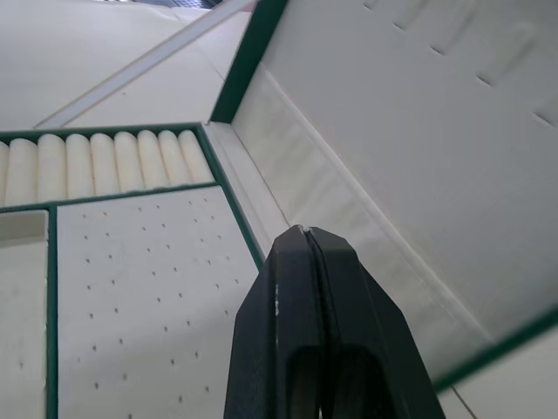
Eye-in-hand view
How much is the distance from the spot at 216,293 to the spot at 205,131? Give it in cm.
13.5 cm
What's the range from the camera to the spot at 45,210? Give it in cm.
17.6 cm
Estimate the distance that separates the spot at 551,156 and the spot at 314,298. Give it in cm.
9.6 cm
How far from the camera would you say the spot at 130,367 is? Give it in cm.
13.3 cm
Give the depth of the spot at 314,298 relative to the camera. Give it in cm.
6.4 cm
